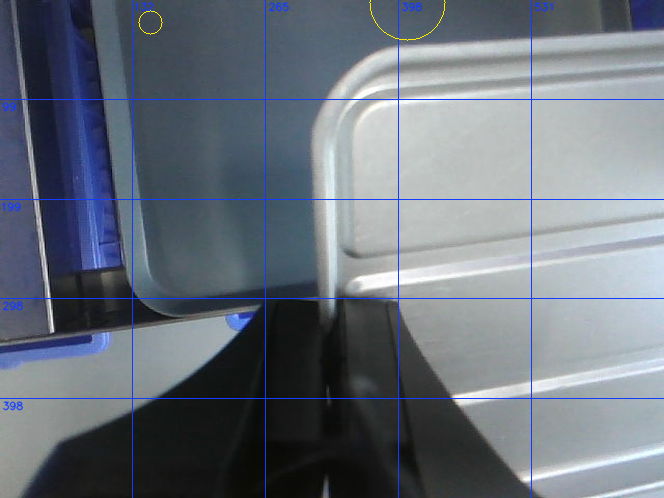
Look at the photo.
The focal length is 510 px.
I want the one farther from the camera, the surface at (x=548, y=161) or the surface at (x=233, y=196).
The surface at (x=233, y=196)

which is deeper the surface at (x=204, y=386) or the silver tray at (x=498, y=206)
The silver tray at (x=498, y=206)

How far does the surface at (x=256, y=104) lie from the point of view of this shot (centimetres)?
Approximately 32.0 centimeters

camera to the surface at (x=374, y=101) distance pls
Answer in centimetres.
Approximately 12.2 centimeters

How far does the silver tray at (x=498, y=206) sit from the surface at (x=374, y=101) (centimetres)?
Approximately 4.6 centimeters

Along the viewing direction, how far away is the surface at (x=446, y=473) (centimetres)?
Approximately 6.0 centimeters

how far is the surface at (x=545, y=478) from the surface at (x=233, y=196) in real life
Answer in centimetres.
Approximately 21.4 centimeters

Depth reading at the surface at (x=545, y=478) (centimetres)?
Approximately 16.8 centimeters

